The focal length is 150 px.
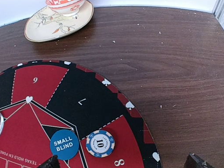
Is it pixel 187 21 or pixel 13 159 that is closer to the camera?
pixel 13 159

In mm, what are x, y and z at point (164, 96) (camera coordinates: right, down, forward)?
(90, 22, 242)

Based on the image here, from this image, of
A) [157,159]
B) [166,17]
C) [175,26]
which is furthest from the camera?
[166,17]

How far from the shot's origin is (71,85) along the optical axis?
264mm

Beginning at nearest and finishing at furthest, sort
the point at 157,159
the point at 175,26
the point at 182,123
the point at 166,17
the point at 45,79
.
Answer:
1. the point at 157,159
2. the point at 182,123
3. the point at 45,79
4. the point at 175,26
5. the point at 166,17

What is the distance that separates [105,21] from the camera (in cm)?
36.1

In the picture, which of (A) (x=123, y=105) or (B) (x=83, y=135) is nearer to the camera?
(B) (x=83, y=135)

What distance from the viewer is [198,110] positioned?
0.223 meters

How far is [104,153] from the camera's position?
0.191m

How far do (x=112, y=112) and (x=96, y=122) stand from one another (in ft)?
0.099

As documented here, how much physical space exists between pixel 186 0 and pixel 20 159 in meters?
0.592

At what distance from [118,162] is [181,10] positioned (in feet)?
1.433

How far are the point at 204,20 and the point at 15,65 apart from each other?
1.747ft

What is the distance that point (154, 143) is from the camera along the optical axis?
7.92 inches

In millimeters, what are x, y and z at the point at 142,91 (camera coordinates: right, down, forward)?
(51, 13, 251)

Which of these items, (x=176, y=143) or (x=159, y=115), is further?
(x=159, y=115)

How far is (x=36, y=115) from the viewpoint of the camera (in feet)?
0.778

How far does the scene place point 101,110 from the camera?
235 mm

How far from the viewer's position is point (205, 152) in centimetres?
18.5

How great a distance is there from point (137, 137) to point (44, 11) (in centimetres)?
43.6

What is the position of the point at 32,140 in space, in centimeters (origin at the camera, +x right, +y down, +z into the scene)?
(-13.4, 9.4, 21.4)

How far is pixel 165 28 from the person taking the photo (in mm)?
335

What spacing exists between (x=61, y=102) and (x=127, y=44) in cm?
18.0
